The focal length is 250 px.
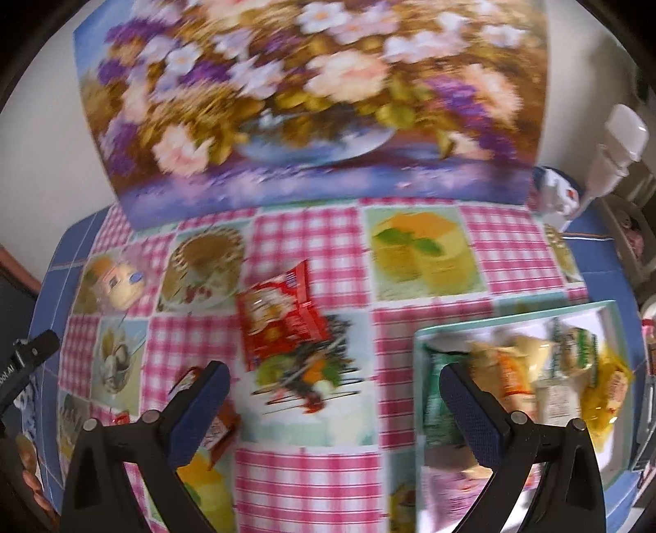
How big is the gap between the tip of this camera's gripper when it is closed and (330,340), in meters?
0.085

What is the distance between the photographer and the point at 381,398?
18.8 cm

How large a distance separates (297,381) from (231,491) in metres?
0.126

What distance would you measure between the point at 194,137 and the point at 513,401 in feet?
1.233

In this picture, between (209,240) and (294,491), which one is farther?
(209,240)

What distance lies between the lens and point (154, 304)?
0.248 metres

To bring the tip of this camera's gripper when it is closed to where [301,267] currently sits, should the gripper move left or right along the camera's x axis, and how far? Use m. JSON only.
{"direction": "left", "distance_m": 0.026}

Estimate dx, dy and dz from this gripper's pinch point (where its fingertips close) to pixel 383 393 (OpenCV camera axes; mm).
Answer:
(40, 49, 60)

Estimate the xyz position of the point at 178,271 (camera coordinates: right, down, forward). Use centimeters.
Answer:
(-18.7, -2.1, 26.5)

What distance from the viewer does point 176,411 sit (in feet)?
0.216

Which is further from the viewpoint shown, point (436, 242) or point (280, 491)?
point (436, 242)

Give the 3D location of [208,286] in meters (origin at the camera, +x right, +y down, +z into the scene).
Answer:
(-0.135, -0.002, 0.250)

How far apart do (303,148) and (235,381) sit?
243mm

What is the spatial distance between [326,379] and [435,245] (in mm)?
172

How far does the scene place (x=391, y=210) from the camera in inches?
10.75

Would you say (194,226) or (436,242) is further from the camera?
(194,226)

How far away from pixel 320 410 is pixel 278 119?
27.8 centimetres

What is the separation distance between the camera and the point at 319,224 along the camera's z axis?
0.891 ft

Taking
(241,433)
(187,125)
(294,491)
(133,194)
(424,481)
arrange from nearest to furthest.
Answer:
(424,481) < (294,491) < (241,433) < (187,125) < (133,194)

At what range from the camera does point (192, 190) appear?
269 mm

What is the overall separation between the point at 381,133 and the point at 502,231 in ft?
0.598

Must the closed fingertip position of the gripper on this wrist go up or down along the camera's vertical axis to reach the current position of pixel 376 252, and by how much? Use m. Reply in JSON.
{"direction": "up", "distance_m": 0.073}

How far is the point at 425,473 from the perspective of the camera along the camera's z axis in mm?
133

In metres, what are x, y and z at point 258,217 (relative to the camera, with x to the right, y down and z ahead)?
(-0.090, -0.087, 0.287)

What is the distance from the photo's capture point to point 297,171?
0.848ft

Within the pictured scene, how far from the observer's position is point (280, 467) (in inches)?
6.58

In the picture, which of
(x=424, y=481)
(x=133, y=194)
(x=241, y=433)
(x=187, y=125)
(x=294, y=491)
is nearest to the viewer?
(x=424, y=481)
